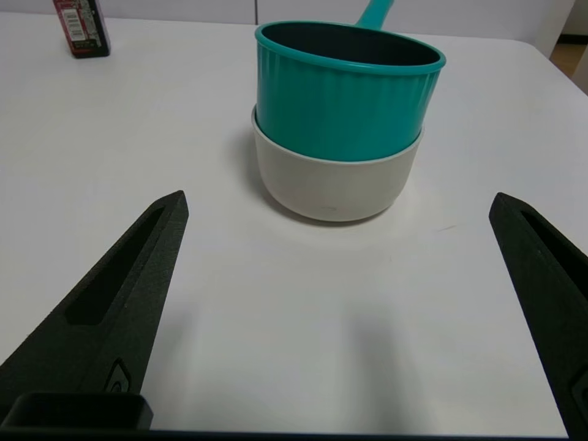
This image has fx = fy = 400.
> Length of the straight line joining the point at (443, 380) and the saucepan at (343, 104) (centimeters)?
I'd say 14.2 cm.
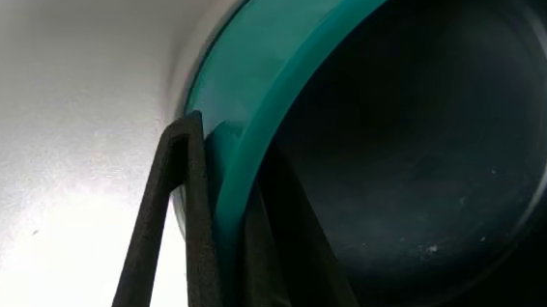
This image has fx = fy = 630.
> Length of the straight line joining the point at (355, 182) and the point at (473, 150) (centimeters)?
I'd say 2.6 cm.
